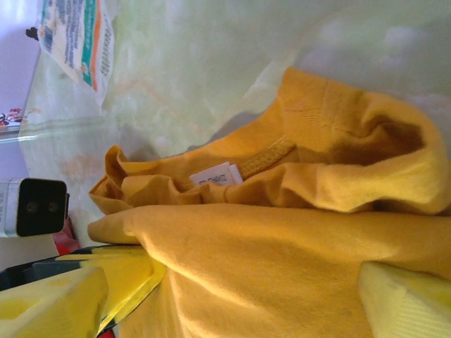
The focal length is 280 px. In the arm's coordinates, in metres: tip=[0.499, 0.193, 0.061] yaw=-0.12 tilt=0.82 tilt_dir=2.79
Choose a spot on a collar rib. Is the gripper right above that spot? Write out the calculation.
Collar rib: pixel (267, 157)
Where the gripper would land: (267, 254)
Error right in the picture: about -0.015 m
Error up in the picture: about 0.032 m
Picture right, in the arm's axes = (cos(yaw), sin(yaw)) = (cos(-0.12), sin(-0.12)) = (0.993, -0.120)
Picture up, in the arm's axes = (-sin(yaw), cos(yaw)) = (0.120, 0.993)
Move = error right * picture right + error up * picture up = -0.015 * (0.993, -0.120) + 0.032 * (0.120, 0.993) = (-0.011, 0.034) m
Target = tip + move = (0.499, 0.193) + (-0.011, 0.034) = (0.488, 0.227) m
Length of the move = sqrt((-0.011)^2 + 0.034^2) = 0.036 m
Lined up (within 0.02 m)? 0.036 >= 0.02, so no
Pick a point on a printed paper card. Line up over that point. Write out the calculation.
Printed paper card: pixel (74, 36)
Where the gripper would land: (267, 254)
Error right in the picture: about -0.218 m
Error up in the picture: about 0.113 m
Picture right, in the arm's axes = (cos(yaw), sin(yaw)) = (cos(-0.12), sin(-0.12)) = (0.993, -0.120)
Picture up, in the arm's axes = (-sin(yaw), cos(yaw)) = (0.120, 0.993)
Move = error right * picture right + error up * picture up = -0.218 * (0.993, -0.120) + 0.113 * (0.120, 0.993) = (-0.203, 0.138) m
Target = tip + move = (0.499, 0.193) + (-0.203, 0.138) = (0.296, 0.331) m
Length of the move = sqrt((-0.203)^2 + 0.138^2) = 0.245 m
Already lined up (within 0.02 m)? 0.245 >= 0.02, so no
